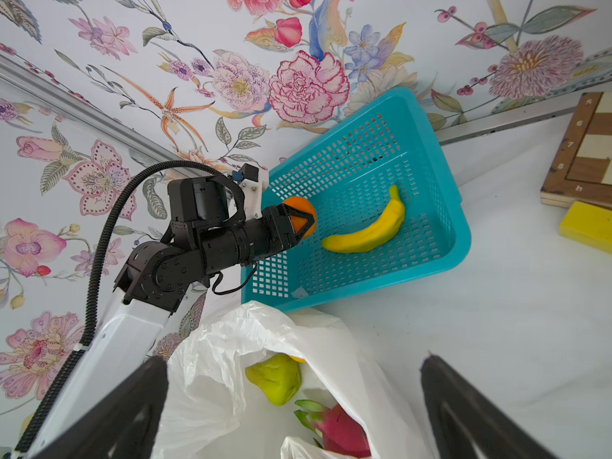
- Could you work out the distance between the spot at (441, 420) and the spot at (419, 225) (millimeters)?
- Roughly 359 millimeters in a straight line.
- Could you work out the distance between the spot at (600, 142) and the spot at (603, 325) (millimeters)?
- Roughly 175 millimeters in a straight line.
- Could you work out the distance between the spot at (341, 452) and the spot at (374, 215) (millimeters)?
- Roughly 312 millimeters in a straight line.
